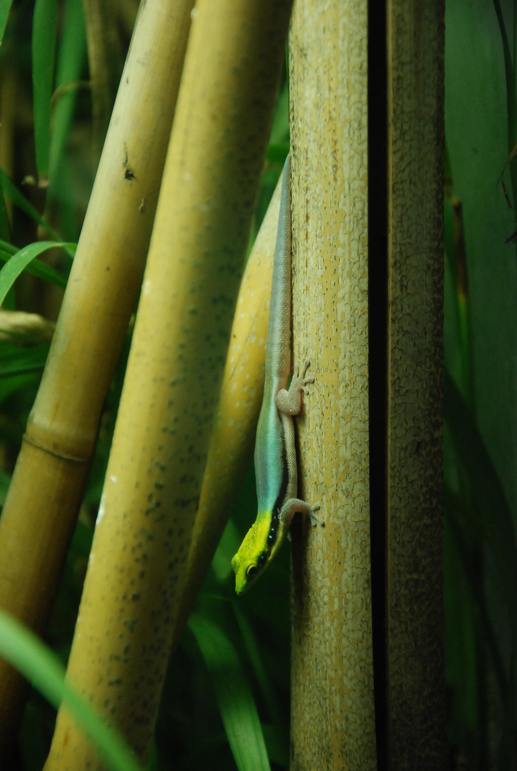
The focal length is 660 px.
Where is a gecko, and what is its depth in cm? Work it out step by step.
Pixel: (275, 423)
Edge pixels: (241, 593), (287, 158)
Span in the image = √((287 - 241)² + (593 - 158)²) = 437 px
Actual span ≈ 9.4 cm
Depth = focal length × actual span / span in the image = 660 × 9.4 / 437 = 14.2 cm
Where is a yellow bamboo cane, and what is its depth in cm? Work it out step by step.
Pixel: (234, 412)
Edge pixels: (175, 643), (279, 180)
Span in the image = √((279 - 175)² + (643 - 180)²) = 475 px
Actual span ≈ 9.1 cm
Depth = focal length × actual span / span in the image = 660 × 9.1 / 475 = 12.6 cm
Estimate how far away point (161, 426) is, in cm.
8.6
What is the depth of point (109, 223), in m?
0.110
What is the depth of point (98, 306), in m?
0.111
